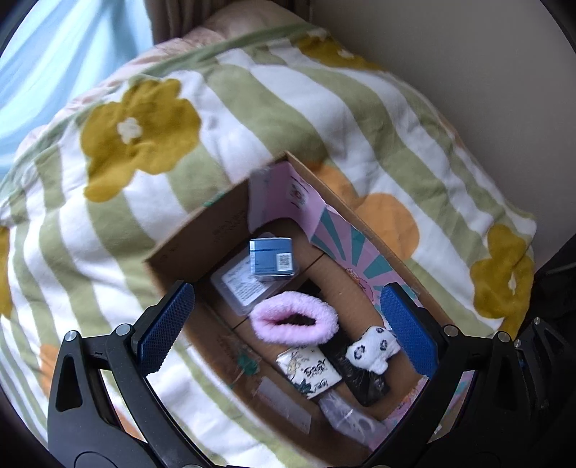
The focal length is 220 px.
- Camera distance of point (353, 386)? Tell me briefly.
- 184 millimetres, roughly.
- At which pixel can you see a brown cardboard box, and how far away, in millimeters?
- (230, 223), 221 millimetres
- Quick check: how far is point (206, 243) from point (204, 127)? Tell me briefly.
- I get 180 millimetres.
